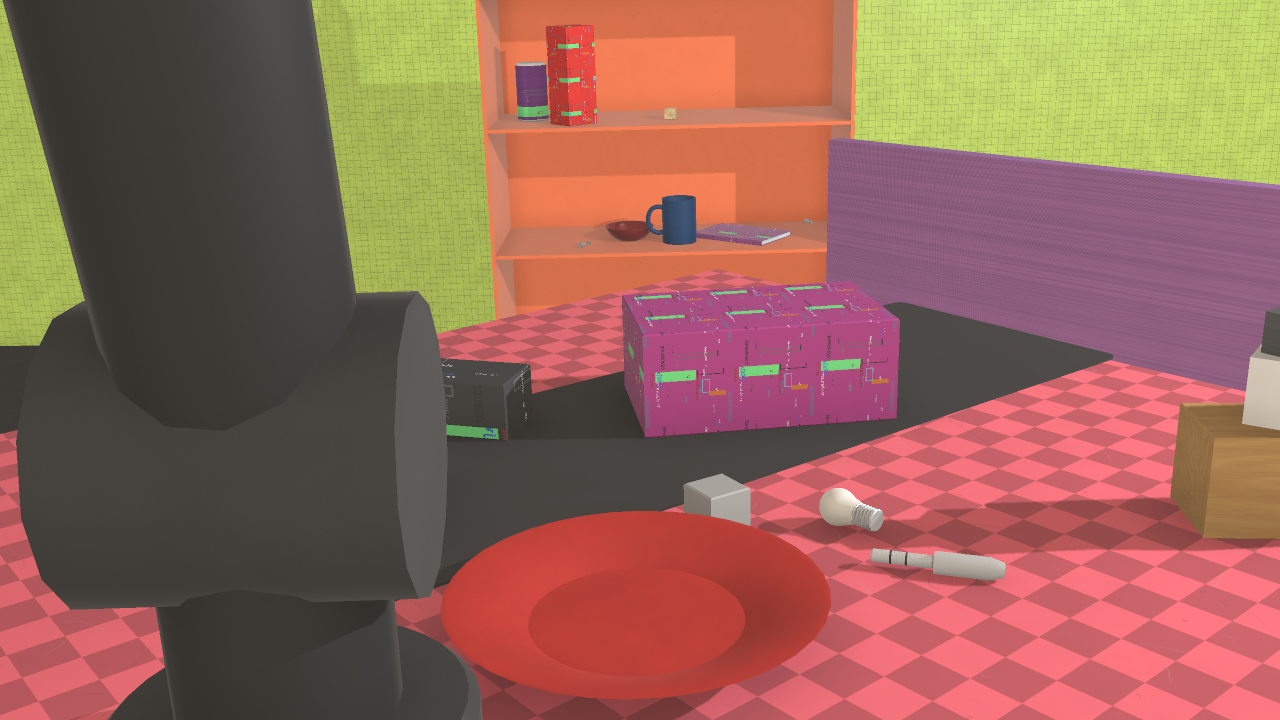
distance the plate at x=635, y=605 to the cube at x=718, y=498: 8.6 centimetres
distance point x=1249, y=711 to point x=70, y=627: 50.2 centimetres
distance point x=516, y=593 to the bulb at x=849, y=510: 17.8 centimetres
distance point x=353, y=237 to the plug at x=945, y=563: 348.4 centimetres
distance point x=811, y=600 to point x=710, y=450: 21.7 centimetres
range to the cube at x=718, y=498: 62.7 centimetres
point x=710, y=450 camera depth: 75.0 centimetres
